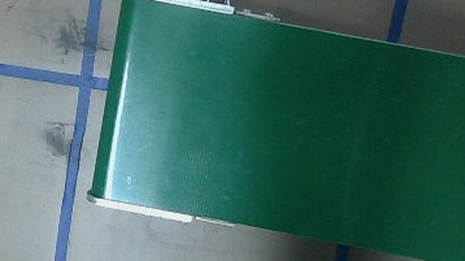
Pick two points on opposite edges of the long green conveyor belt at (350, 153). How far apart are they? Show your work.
True size ≈ 14.5 cm
Edges: (335, 241), (370, 40)
Apparent size = √((370 − 335)² + (241 − 40)²) = 204 px
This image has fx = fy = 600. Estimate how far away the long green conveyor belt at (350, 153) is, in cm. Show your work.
Depth = focal length × true size ÷ apparent size = 600 × 14.5 ÷ 204 = 42.6 cm
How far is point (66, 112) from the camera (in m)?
0.508
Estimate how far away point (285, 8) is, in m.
0.482
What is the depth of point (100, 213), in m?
0.522
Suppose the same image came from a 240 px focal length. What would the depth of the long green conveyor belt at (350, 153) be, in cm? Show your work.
Depth = focal length × true size ÷ apparent size = 240 × 14.5 ÷ 204 = 17.1 cm
